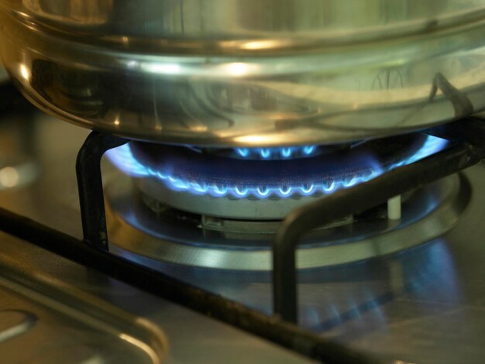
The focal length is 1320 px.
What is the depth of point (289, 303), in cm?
48.2
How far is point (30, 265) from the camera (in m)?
0.55
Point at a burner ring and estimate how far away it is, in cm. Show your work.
Position in the image: (255, 255)
Edge pixels: (112, 240), (456, 221)
Size in the image = sqrt((456 - 112)^2 + (240 - 221)^2) = 345 px
Real size ≈ 14.6 cm
Distance from the camera = focal length * real size / size in the image = 1320 * 14.6 / 345 = 55.9 cm
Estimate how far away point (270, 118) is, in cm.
47.5
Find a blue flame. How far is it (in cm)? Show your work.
Position in the image: (264, 191)
Edge pixels: (113, 163), (445, 145)
Size in the image = sqrt((445 - 113)^2 + (163 - 145)^2) = 332 px
Real size ≈ 13.9 cm
Distance from the camera = focal length * real size / size in the image = 1320 * 13.9 / 332 = 55.3 cm
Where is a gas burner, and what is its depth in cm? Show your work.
Position in the image: (261, 198)
Edge pixels: (109, 207), (469, 195)
Size in the image = sqrt((469 - 109)^2 + (207 - 195)^2) = 360 px
Real size ≈ 15.2 cm
Distance from the camera = focal length * real size / size in the image = 1320 * 15.2 / 360 = 55.7 cm
